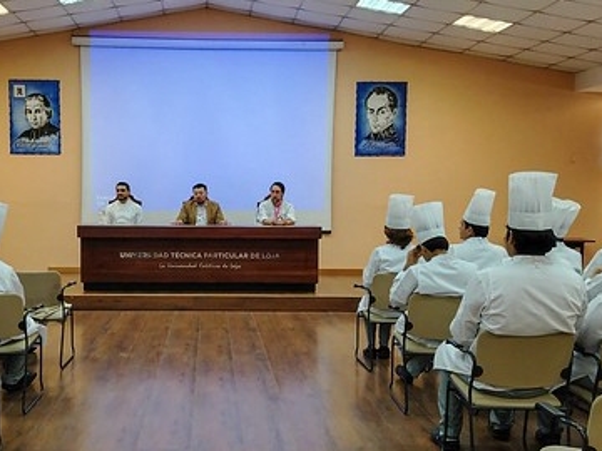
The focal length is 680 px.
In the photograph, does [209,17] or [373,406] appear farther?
[209,17]

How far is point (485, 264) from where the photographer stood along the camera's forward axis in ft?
15.6

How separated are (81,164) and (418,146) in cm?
482

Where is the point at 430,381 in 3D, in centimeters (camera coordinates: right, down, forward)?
(88, 108, 485)

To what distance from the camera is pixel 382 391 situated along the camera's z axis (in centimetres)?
458

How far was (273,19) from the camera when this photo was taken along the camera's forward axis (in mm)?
9567

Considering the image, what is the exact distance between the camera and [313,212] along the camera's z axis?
9.68 meters

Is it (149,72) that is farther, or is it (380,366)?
(149,72)

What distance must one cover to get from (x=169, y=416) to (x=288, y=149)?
610cm

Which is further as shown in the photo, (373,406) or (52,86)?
(52,86)

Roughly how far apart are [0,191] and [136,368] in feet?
18.0

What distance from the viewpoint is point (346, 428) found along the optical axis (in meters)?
3.86

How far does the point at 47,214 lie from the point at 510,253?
755 centimetres

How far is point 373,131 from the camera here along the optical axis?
32.5 ft

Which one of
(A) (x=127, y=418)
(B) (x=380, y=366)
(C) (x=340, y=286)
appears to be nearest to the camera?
(A) (x=127, y=418)

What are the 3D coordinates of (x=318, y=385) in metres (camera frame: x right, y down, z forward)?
(0.11, 1.09, 4.67)

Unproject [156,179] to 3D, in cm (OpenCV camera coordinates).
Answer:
(-201, -64, 928)

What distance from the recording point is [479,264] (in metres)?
4.73

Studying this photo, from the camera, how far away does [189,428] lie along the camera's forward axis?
147 inches

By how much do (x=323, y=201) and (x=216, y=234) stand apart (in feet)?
8.73

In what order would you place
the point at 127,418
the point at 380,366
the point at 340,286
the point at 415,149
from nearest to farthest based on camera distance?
the point at 127,418
the point at 380,366
the point at 340,286
the point at 415,149

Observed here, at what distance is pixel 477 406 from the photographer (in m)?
2.98

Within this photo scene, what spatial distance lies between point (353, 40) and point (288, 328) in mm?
4918
